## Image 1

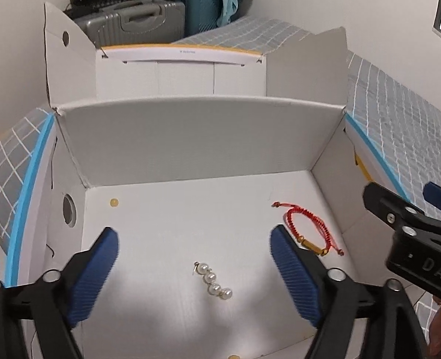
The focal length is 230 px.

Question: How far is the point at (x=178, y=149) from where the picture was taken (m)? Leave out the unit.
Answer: 0.243

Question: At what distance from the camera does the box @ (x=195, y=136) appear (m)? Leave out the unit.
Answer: 0.235

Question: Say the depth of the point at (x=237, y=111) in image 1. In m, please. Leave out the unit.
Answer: 0.223

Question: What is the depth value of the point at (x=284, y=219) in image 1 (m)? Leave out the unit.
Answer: 0.280

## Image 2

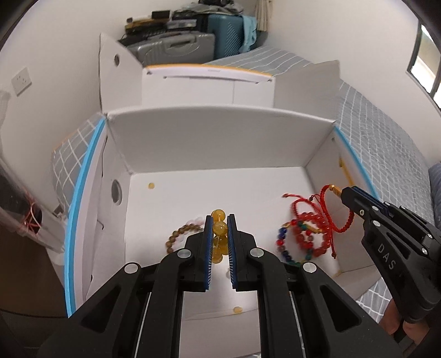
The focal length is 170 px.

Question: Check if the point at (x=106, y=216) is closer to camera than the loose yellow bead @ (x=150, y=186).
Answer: yep

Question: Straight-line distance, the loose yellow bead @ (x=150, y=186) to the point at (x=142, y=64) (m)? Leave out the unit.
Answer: 0.504

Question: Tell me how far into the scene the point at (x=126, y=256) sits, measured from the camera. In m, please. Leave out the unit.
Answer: 0.188

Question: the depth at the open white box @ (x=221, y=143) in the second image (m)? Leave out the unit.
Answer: 0.235

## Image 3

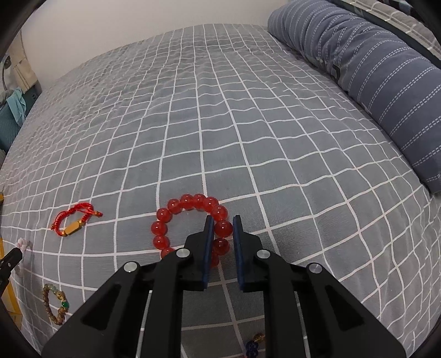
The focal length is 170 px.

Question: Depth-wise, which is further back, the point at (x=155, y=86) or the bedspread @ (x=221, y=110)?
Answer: point at (x=155, y=86)

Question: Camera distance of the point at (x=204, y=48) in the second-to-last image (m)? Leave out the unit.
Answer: 0.638

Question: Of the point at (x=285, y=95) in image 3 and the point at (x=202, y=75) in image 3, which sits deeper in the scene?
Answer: point at (x=202, y=75) in image 3

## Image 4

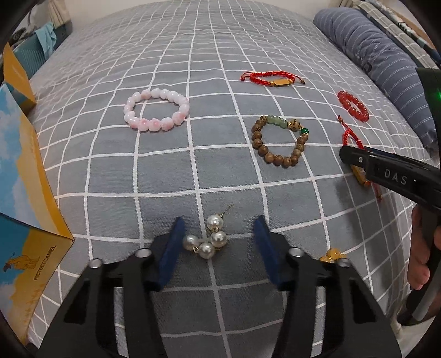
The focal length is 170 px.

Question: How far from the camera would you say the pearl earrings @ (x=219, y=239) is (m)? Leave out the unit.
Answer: 0.110

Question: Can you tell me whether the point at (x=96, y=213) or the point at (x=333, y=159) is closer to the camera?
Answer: point at (x=96, y=213)

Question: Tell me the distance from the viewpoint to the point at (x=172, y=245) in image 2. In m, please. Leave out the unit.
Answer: 0.189

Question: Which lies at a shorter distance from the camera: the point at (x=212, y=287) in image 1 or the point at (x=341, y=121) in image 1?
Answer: point at (x=212, y=287) in image 1

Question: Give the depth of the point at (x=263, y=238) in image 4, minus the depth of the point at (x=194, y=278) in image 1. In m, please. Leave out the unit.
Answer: -0.120

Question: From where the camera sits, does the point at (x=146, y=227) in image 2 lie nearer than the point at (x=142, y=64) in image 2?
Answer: yep

